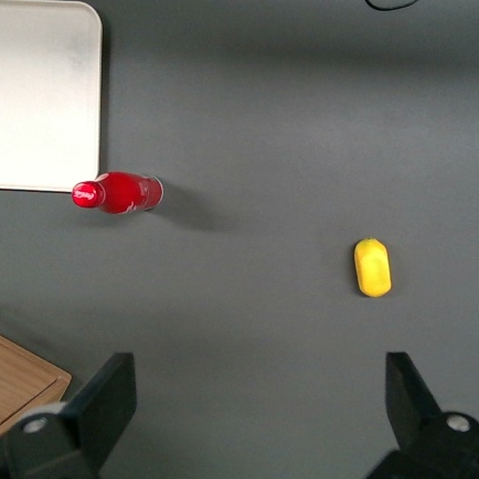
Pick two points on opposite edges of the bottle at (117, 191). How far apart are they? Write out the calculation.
True size ≈ 4.9 cm
Opposite edges: (117, 172), (117, 213)
Size in pixels = 213 - 172 = 41 px
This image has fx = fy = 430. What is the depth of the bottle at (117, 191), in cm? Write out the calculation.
Depth = focal length · true size / size in pixels = 430 · 4.9 / 41 = 51.4 cm
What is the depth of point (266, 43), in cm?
60.3
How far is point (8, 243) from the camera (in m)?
0.62
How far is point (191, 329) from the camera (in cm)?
63.1
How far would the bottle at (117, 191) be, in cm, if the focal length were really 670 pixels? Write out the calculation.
Depth = focal length · true size / size in pixels = 670 · 4.9 / 41 = 80.1 cm
